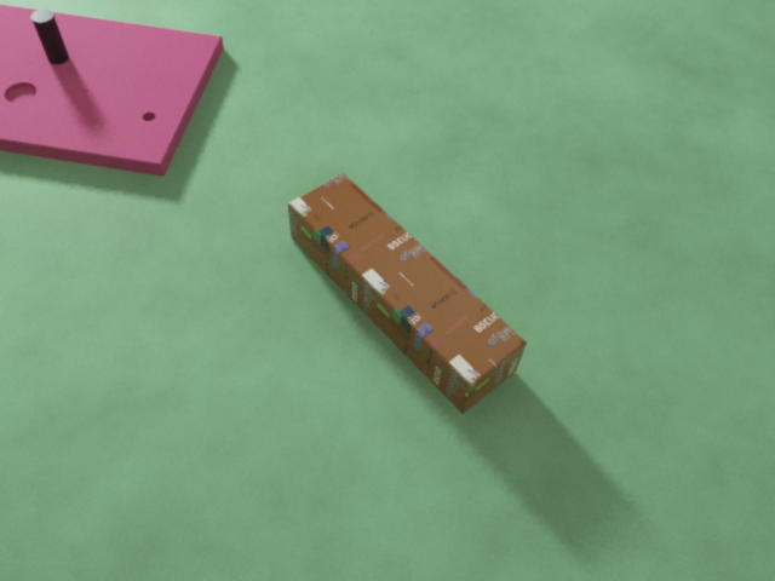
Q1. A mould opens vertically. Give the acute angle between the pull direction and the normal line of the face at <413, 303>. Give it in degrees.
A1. 0 degrees

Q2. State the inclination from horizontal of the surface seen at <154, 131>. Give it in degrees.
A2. 0 degrees

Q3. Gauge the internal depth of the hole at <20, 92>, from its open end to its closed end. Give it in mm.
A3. 3 mm

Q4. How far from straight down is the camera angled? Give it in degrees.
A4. 35 degrees

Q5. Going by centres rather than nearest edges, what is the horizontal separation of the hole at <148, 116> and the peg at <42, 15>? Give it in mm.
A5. 74 mm

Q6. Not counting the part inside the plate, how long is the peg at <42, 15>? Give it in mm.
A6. 28 mm

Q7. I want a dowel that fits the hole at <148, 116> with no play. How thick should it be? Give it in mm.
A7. 7 mm

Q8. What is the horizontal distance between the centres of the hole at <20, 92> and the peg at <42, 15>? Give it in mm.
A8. 33 mm

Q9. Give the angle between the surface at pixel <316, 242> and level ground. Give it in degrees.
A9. 89 degrees

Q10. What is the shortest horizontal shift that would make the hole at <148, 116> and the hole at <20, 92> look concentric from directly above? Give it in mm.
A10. 74 mm

